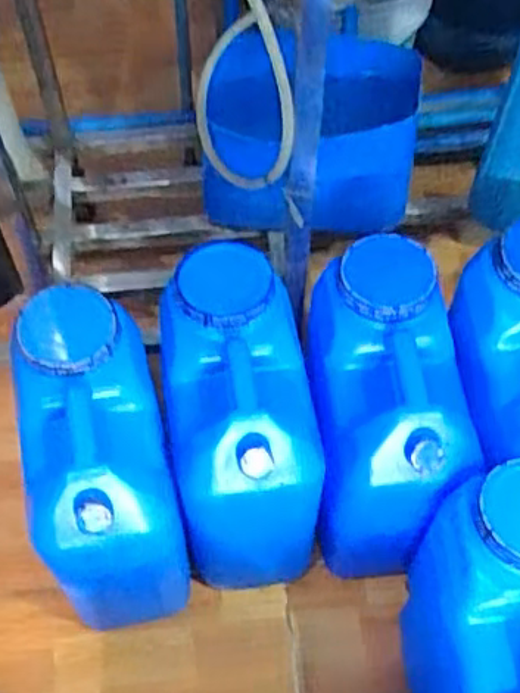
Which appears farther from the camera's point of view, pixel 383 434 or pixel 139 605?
pixel 139 605

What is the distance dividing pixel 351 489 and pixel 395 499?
0.055 m

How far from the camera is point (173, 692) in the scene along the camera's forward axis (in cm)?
117.0

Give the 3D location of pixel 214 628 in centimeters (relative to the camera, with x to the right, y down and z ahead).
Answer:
(-7.0, 43.3, 122.3)

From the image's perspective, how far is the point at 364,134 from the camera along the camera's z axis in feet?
4.061

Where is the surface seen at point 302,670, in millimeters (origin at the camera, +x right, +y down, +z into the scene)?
(64, 485, 1194)

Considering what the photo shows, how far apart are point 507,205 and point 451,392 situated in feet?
1.561

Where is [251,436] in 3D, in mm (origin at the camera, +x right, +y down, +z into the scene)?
(-10, 102, 916)

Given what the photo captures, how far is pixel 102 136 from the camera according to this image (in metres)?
1.541

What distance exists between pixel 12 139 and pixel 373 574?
91.6 cm

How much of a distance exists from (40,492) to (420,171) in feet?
3.983

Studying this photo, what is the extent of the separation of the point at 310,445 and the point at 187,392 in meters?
0.169

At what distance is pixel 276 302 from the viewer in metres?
1.025

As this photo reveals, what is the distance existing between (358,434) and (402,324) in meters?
0.152

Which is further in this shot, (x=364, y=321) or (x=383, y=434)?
(x=364, y=321)

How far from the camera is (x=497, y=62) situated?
1909 mm

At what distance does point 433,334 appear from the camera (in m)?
1.072

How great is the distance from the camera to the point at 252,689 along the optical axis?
3.855ft

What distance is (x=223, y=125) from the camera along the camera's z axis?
1226 mm

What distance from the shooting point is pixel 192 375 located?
1035 mm
